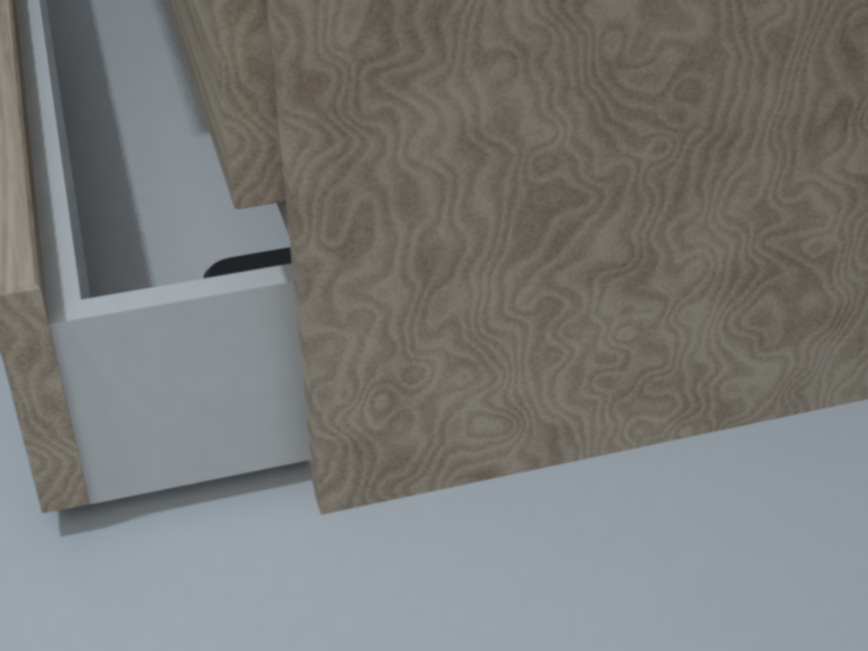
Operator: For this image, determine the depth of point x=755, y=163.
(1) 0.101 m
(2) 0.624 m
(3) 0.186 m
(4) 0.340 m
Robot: 4
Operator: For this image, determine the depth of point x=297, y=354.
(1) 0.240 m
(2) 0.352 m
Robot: 2
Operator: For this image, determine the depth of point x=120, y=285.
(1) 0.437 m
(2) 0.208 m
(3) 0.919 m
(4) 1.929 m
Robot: 1
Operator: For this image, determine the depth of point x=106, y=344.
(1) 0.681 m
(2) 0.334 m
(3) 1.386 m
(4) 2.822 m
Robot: 2
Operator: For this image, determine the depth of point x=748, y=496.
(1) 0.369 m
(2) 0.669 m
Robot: 1
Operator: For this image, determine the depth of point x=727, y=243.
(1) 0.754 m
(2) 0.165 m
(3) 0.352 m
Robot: 3
